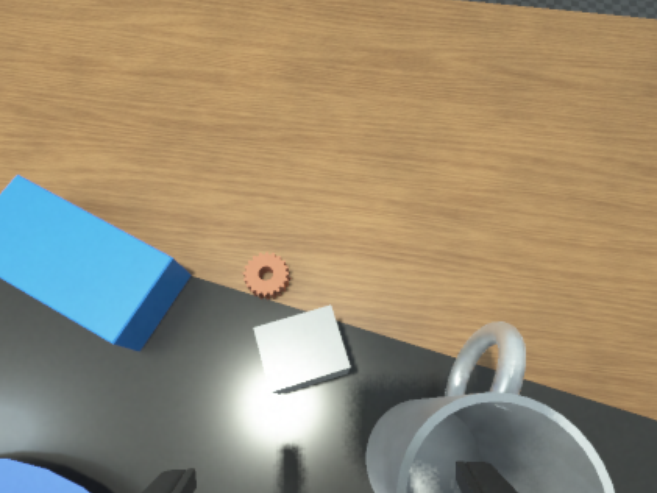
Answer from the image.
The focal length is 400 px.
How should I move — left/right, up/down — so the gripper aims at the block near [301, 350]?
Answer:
Go 0.015 m left and 0.004 m up.
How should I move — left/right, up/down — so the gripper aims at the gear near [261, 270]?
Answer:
Go 0.045 m left and 0.040 m up.
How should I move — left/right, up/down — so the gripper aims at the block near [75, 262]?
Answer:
Go 0.147 m left and 0.047 m up.
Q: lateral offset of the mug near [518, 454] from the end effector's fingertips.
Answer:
It comes to 0.084 m right.
